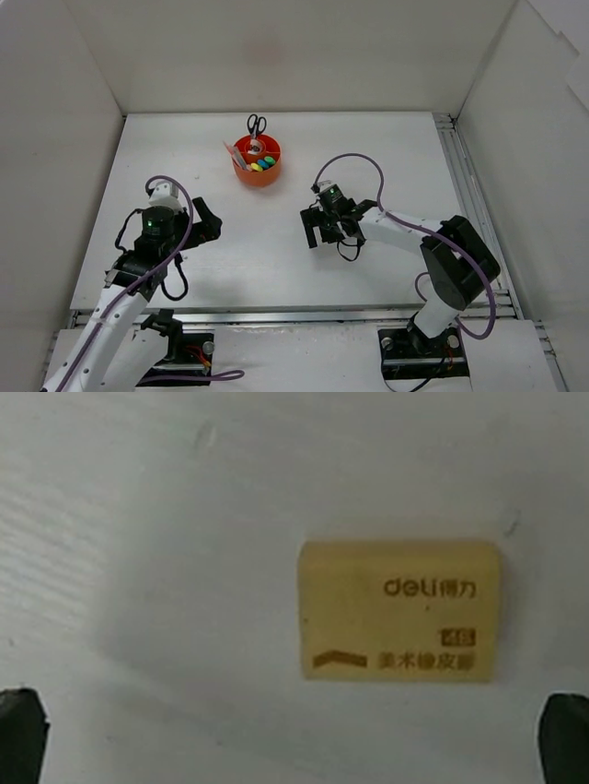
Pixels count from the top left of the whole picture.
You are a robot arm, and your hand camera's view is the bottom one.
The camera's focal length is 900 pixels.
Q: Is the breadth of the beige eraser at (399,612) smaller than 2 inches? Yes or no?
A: Yes.
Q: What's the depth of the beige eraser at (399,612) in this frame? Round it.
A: Roughly 14 centimeters.
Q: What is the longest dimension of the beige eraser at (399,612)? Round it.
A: Roughly 3 centimeters.
